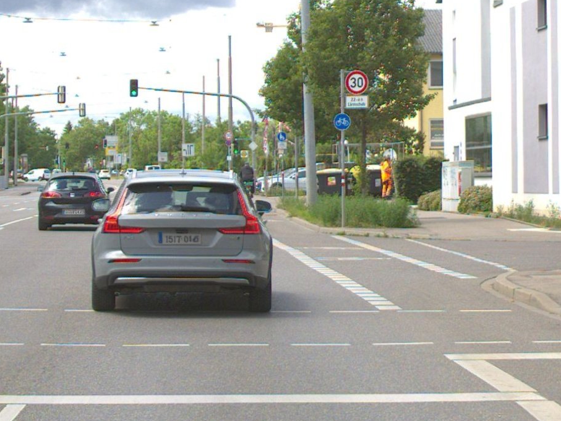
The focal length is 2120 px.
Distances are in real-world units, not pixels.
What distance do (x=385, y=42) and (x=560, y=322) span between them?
36507 millimetres

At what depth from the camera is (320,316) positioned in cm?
2224

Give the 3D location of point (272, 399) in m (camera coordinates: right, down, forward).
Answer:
(-0.05, 1.27, 14.39)

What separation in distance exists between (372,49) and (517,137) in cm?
767

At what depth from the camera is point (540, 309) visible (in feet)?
77.4

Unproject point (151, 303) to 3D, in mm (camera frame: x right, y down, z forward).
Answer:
(-1298, 932, 21319)

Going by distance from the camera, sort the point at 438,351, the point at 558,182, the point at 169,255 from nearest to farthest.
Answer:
the point at 438,351
the point at 169,255
the point at 558,182

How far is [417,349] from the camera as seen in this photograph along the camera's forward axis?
59.9 ft

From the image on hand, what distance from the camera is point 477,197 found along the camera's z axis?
67.0m

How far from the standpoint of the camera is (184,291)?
2064 cm

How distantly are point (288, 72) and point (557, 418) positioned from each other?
64.4m

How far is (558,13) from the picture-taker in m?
56.0

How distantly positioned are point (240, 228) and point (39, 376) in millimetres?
5053

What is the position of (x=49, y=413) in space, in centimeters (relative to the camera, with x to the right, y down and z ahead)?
(-147, 128, 1348)

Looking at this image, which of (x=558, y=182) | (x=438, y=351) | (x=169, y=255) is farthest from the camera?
(x=558, y=182)

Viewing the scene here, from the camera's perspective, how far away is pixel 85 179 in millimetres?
52108

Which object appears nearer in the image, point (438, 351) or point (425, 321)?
point (438, 351)

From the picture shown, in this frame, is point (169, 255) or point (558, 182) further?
point (558, 182)

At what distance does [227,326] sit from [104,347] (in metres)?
2.63

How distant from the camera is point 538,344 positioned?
735 inches

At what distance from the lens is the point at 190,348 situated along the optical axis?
18.5 meters

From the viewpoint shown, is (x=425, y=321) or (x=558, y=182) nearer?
(x=425, y=321)

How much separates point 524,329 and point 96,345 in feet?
14.6
